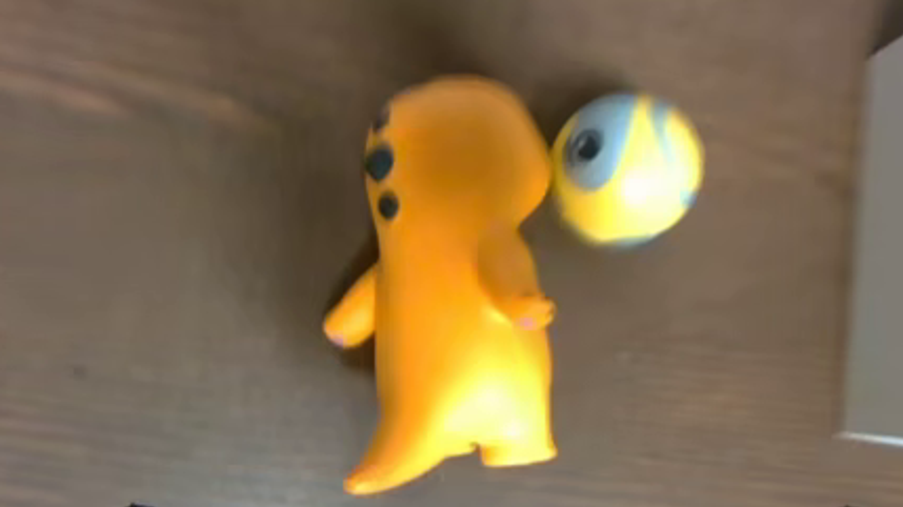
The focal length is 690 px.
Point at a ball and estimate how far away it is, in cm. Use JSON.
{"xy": [626, 146], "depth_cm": 24.2}
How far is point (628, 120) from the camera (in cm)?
24.5
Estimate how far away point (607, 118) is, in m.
0.247
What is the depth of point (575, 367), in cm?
28.8
